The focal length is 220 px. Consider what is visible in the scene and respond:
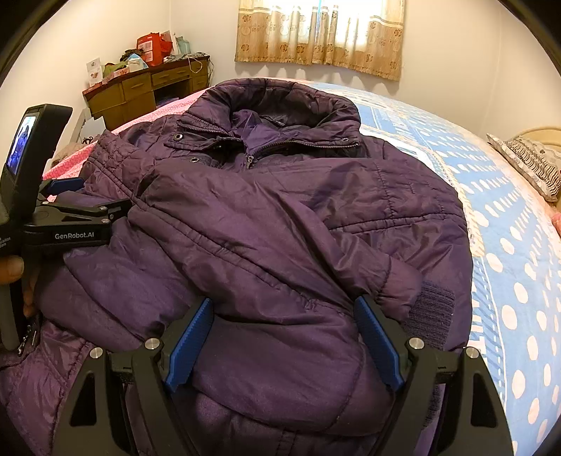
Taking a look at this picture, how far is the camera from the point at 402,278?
0.330 feet

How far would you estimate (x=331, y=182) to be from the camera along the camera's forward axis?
0.498 feet

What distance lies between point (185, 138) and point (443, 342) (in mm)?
305

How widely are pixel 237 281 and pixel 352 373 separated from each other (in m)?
0.07

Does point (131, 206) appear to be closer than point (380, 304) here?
No

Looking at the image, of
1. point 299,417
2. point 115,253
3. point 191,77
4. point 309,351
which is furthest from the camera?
point 191,77

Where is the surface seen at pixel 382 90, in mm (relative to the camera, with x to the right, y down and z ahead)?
(866, -1206, 1458)

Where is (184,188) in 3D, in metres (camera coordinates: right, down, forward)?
(-0.060, -0.025, 0.126)

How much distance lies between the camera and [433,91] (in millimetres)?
1266

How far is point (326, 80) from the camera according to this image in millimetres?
1561

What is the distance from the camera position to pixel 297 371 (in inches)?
3.14

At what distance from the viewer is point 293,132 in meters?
0.27

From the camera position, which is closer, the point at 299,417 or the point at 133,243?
the point at 299,417

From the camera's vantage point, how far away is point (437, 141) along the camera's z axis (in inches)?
16.43

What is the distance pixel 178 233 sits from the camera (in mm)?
115

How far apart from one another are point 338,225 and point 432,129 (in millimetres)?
672

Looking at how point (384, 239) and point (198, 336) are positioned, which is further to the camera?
point (384, 239)

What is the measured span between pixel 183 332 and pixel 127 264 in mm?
66

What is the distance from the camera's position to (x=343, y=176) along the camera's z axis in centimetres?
15.5

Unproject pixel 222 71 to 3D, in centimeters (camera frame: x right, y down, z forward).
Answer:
(-56.8, -155.5, 169.5)

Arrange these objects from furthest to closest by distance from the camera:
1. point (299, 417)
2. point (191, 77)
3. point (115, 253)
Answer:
point (191, 77), point (115, 253), point (299, 417)

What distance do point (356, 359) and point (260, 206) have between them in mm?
94

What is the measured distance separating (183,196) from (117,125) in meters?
1.64
